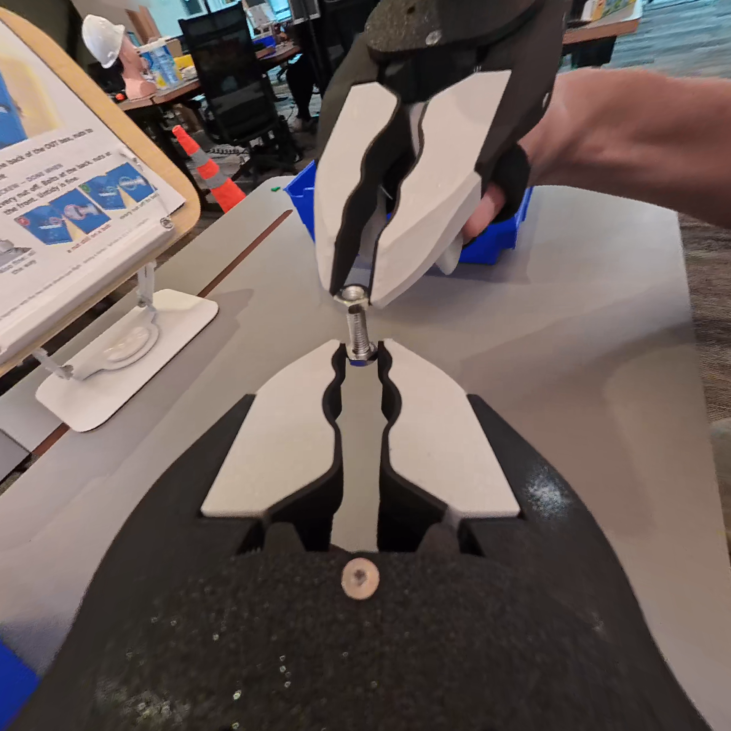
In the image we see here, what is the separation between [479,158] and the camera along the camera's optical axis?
0.10 meters

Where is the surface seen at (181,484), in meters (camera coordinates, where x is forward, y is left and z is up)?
(0.068, 0.041, -0.026)

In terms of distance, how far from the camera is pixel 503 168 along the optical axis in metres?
0.12

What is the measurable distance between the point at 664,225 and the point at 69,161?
64.3 centimetres

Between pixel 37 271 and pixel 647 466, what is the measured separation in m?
0.52

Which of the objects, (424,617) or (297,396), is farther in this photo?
(297,396)

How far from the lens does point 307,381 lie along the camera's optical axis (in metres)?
0.10

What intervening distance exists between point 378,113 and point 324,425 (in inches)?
4.99

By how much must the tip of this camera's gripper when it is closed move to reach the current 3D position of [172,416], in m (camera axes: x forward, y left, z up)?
(0.195, 0.212, -0.065)

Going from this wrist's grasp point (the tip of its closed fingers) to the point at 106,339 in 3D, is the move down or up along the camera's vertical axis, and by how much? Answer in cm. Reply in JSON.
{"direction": "up", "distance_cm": 2.9}

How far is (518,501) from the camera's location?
0.07 meters

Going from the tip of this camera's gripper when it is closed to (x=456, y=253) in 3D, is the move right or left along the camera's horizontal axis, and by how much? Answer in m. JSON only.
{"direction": "right", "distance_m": 0.044}

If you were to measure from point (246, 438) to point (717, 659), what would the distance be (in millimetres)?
260

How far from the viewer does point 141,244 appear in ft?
1.03

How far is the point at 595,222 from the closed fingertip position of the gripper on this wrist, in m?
0.42

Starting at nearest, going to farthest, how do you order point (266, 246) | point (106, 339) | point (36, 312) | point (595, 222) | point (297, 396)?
point (297, 396), point (36, 312), point (595, 222), point (106, 339), point (266, 246)

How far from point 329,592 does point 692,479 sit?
0.28 meters

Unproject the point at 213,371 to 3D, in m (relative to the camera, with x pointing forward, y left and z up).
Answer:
(0.369, 0.182, -0.008)

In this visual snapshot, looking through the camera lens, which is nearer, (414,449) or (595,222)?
(414,449)

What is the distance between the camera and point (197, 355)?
394 mm

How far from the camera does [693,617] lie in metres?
0.17

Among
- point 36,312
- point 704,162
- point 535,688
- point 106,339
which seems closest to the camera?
point 535,688

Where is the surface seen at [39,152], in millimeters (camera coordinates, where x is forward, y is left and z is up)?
(287, 304, 199)

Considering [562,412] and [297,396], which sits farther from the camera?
[562,412]

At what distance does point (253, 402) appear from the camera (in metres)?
0.09

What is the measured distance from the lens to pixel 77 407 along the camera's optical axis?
37.3 cm
